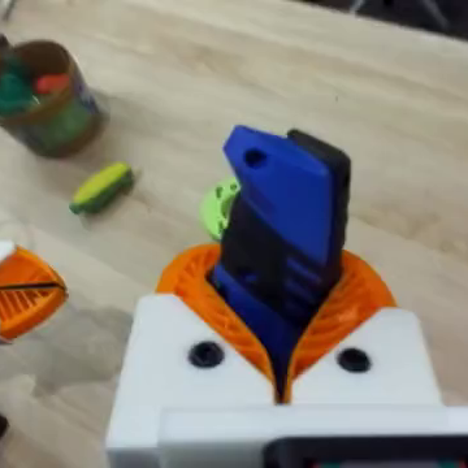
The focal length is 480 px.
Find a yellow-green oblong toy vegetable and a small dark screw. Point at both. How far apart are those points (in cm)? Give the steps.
Yellow-green oblong toy vegetable: pixel (98, 193), depth: about 61.8 cm
Small dark screw: pixel (207, 351), depth: about 13.8 cm
Difference across the image: about 22.2 cm
Depth difference = 61.8 - 13.8 = 48.0 cm
Distance = sqrt(difference across the image^2 + depth difference^2) = sqrt(22.2^2 + 48.0^2) = 52.9 cm
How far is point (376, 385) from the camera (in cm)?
12.2
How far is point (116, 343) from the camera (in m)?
0.55
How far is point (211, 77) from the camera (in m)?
0.72
